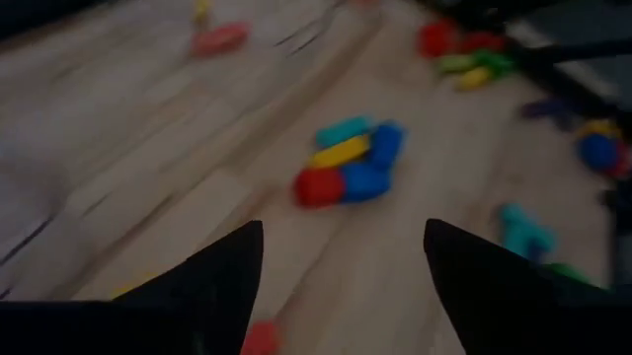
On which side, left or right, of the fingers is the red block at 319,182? left
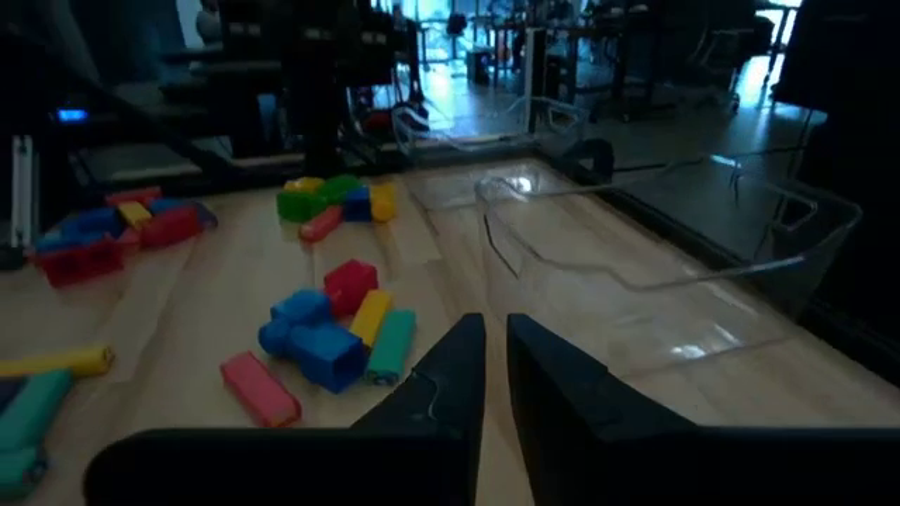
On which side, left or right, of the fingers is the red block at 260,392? left
